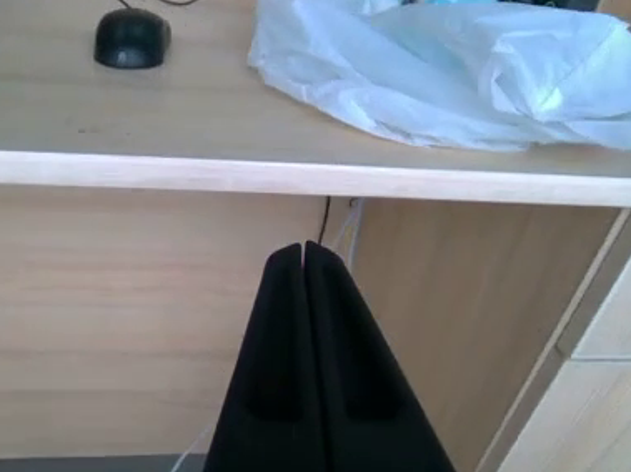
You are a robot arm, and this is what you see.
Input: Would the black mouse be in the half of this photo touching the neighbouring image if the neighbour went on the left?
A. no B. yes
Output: B
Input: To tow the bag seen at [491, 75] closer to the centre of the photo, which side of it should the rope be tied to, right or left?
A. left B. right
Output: A
